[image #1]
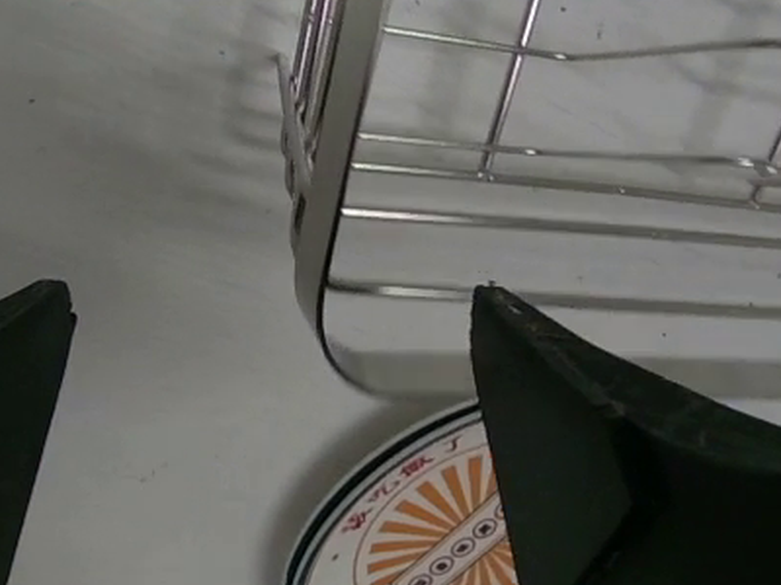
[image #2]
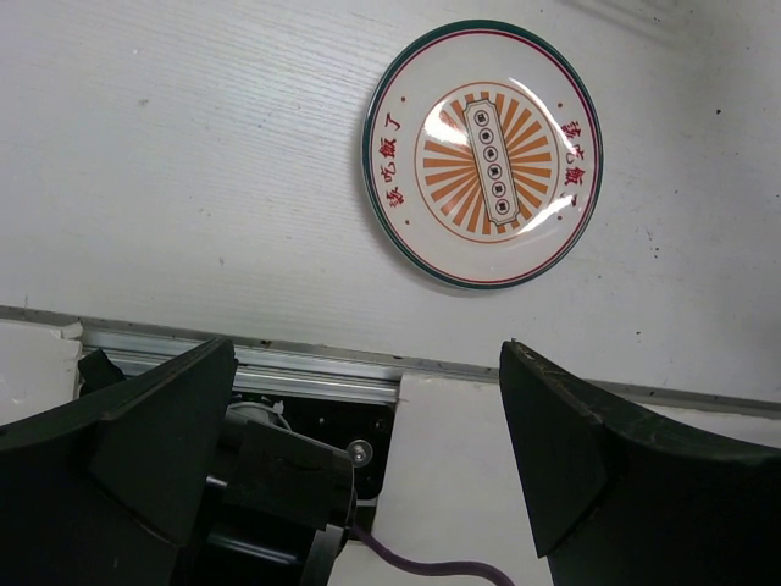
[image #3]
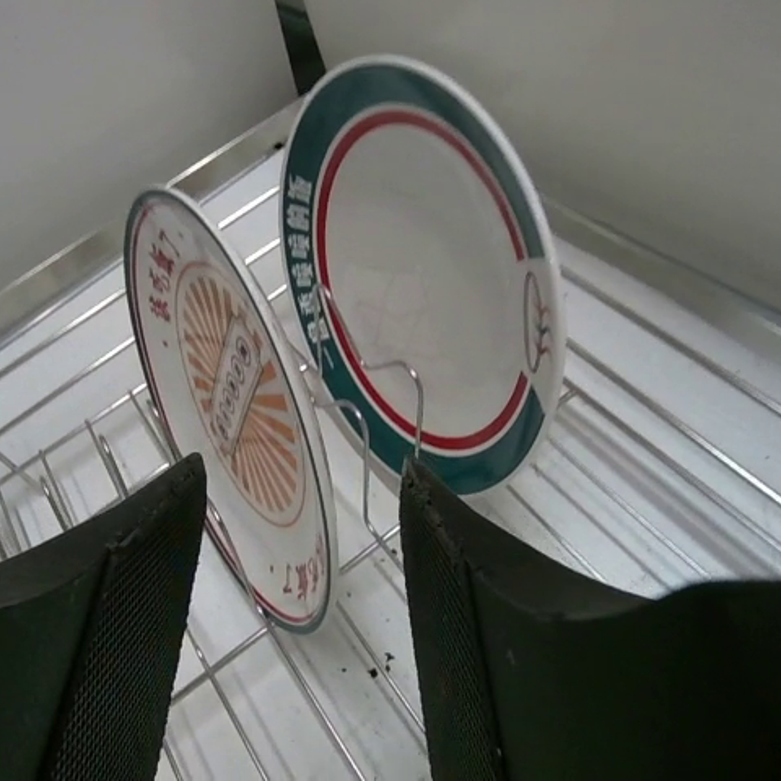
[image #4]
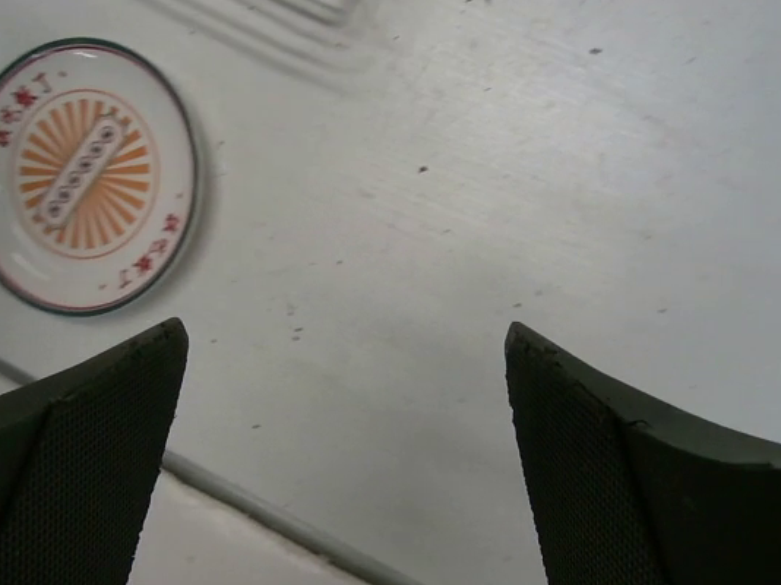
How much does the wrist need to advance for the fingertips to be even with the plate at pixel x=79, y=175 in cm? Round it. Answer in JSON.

{"answer_cm": 21}

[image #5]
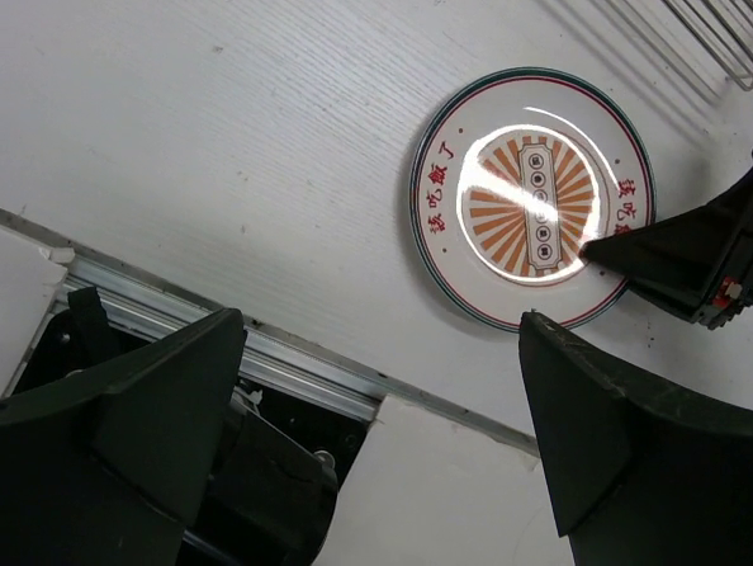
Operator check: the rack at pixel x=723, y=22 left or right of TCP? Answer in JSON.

{"answer": "right"}

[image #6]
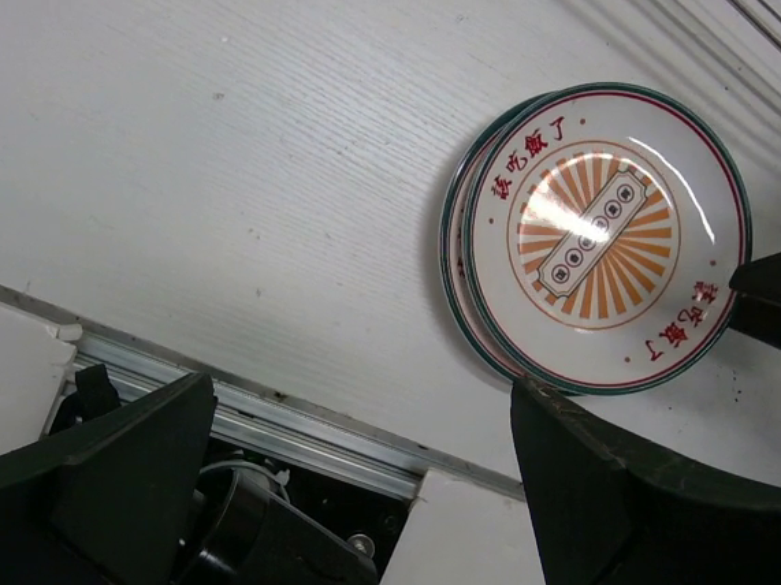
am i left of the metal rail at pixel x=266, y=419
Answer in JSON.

{"answer": false}

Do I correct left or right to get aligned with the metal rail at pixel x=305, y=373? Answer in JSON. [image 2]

{"answer": "left"}

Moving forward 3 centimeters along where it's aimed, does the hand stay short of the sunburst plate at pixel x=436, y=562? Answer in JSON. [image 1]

{"answer": false}

